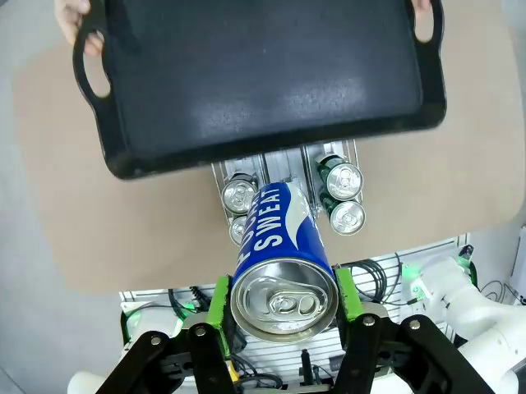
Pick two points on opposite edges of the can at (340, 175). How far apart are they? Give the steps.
Physical size ≈ 5.2 cm
Endpoints: (324, 184), (357, 167)
Size in the image = √((357 − 324)² + (184 − 167)²) = 37 px
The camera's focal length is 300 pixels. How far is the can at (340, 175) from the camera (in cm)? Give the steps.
Distance = focal length × physical size ÷ size in the image = 300 × 5.2 ÷ 37 = 42.2 cm
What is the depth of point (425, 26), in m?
0.446
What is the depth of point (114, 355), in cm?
186.7
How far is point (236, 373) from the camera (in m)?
0.807
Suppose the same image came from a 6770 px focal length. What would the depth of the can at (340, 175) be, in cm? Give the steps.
Distance = focal length × physical size ÷ size in the image = 6770 × 5.2 ÷ 37 = 951.5 cm
